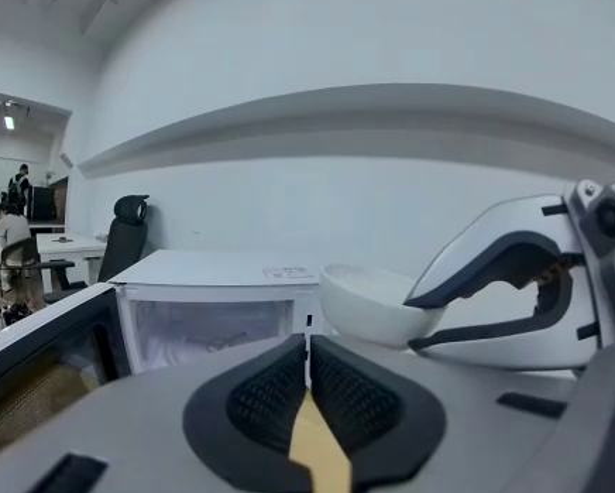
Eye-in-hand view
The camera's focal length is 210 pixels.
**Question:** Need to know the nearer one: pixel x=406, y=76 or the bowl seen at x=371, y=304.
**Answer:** The bowl seen at x=371, y=304 is closer to the camera.

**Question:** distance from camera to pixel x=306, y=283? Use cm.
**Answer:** 38.7 cm from the camera.

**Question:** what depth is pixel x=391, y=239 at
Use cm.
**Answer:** 65.7 cm from the camera.

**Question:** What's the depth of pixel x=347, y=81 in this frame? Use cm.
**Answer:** Around 49.0 cm.

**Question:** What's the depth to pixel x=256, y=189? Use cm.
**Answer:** Pixel x=256, y=189 sits about 84.3 cm away.

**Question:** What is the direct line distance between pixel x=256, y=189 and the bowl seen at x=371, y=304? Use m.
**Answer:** I'd say 0.810 m.

